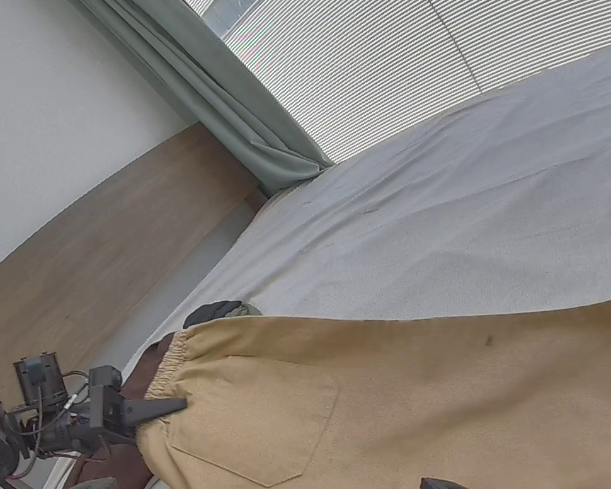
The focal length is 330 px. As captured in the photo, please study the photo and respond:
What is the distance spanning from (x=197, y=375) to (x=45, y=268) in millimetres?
791

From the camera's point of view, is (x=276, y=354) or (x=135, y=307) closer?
(x=276, y=354)

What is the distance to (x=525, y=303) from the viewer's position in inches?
10.40

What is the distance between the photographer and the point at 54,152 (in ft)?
3.124

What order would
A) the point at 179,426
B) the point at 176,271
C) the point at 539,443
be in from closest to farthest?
the point at 539,443 < the point at 179,426 < the point at 176,271

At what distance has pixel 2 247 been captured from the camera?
73.6cm

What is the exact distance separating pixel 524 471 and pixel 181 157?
1.372 metres

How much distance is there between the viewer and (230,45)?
4.059 ft

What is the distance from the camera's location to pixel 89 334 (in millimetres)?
798

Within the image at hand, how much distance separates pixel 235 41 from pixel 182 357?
130.3 centimetres

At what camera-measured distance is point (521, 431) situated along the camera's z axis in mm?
168

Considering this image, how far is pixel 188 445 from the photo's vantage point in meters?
0.251

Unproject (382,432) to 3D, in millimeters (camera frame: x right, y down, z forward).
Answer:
(62, 140, 221)

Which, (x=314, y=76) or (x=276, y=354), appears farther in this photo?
(x=314, y=76)

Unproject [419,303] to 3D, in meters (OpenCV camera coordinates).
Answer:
(0.128, 0.062, 0.355)

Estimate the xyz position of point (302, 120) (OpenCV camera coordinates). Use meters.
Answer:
(-0.005, -0.507, 1.333)

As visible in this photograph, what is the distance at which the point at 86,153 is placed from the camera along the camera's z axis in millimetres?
1038

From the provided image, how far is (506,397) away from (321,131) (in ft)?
4.182

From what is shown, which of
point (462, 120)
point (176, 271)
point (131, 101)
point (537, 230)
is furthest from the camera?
point (131, 101)

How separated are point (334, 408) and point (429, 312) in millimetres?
147

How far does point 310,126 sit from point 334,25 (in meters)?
0.398

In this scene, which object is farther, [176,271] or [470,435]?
[176,271]

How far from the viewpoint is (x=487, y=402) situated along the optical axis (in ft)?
0.646
